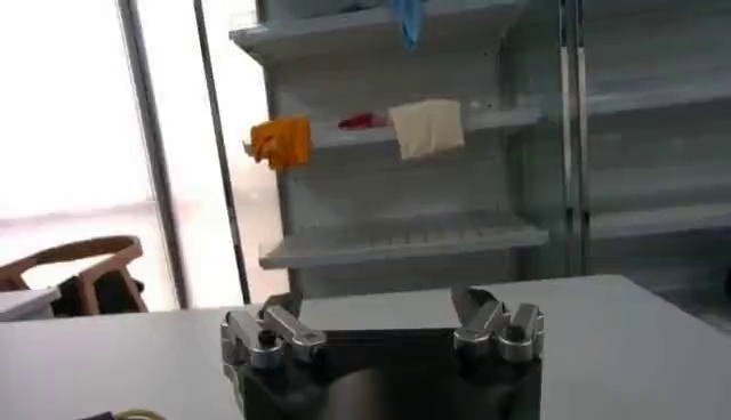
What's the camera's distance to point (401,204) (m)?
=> 1.522 m
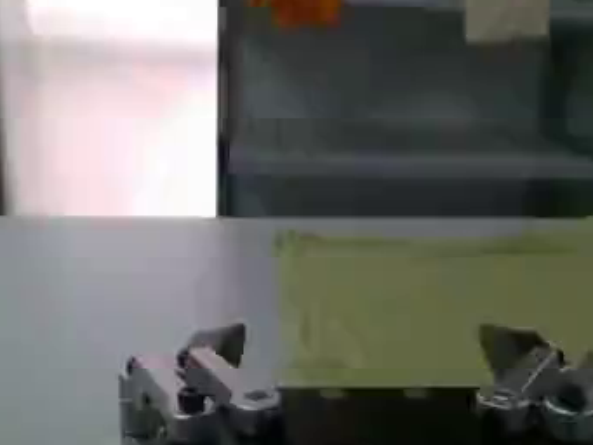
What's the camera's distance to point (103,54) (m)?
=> 1.672 m
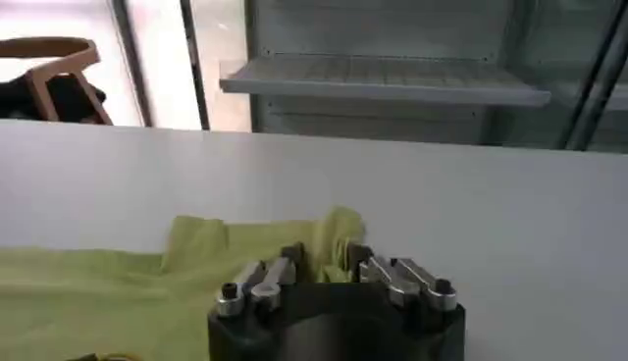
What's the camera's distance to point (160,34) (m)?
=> 1.507 m
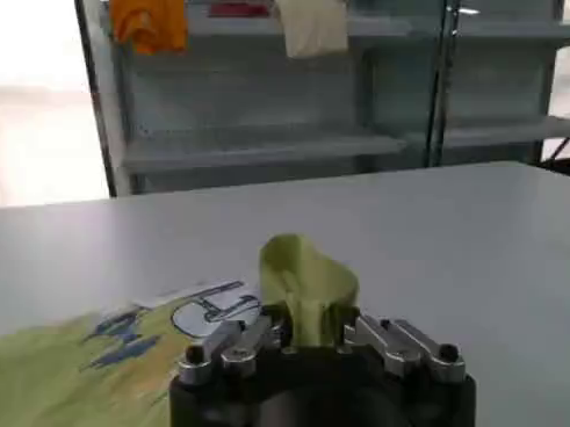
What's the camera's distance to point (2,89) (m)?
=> 1.444 m
